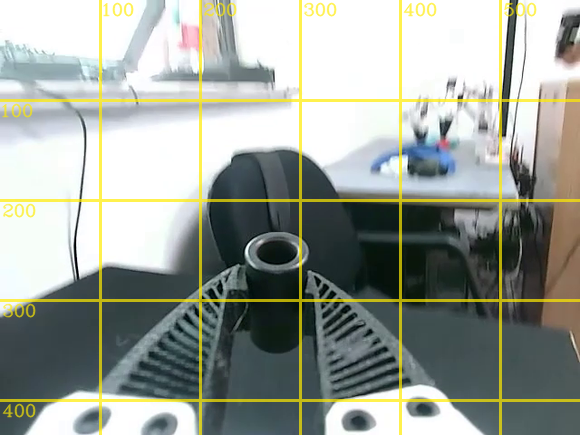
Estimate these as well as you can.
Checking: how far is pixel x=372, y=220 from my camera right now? Approx. 113.9 centimeters.
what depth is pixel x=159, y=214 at Approx. 76.4 centimeters.
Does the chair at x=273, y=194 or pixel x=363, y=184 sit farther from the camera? Pixel x=363, y=184.
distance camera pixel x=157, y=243 Approx. 76.1 centimeters.
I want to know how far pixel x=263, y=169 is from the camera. Approx. 78.7 centimeters.
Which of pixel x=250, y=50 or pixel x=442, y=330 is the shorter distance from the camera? Pixel x=442, y=330.
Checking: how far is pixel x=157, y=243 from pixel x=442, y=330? Approx. 54.8 centimeters.
